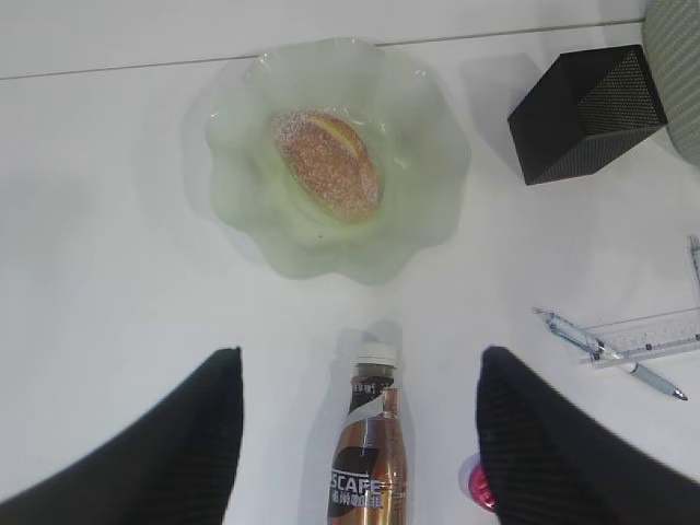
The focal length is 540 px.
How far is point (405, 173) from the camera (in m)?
0.492
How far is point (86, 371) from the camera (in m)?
0.431
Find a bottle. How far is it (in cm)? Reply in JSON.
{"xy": [368, 491], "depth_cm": 38.0}
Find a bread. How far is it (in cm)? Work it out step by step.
Position in the image: (322, 150)
Endpoints: (293, 111), (371, 216)
Span in pixels = √((371 - 293)² + (216 - 111)²) = 131 px
True span ≈ 10.9 cm
Depth = focal length × true span / span in pixels = 540 × 10.9 / 131 = 44.9 cm
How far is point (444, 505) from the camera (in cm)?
43.7
